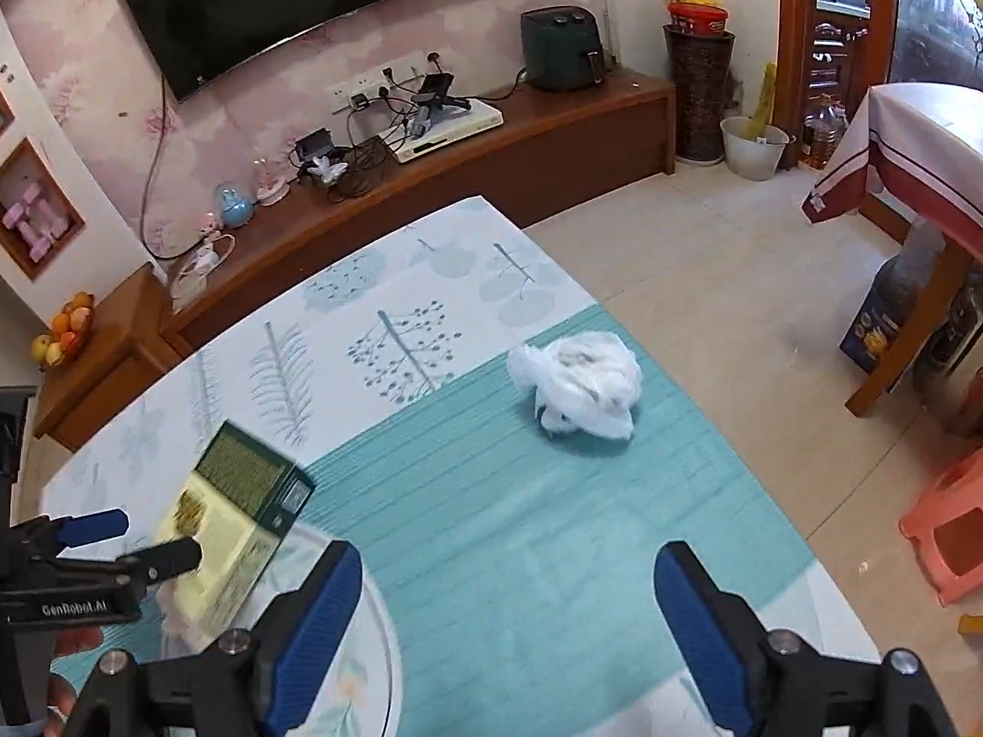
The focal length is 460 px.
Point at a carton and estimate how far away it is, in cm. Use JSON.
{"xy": [232, 507], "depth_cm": 25.5}
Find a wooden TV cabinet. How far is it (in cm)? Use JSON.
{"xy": [491, 143], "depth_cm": 111.1}
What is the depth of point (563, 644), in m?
0.217
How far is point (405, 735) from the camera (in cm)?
20.3
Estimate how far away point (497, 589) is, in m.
0.238
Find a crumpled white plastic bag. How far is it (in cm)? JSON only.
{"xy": [581, 385], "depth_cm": 24.5}
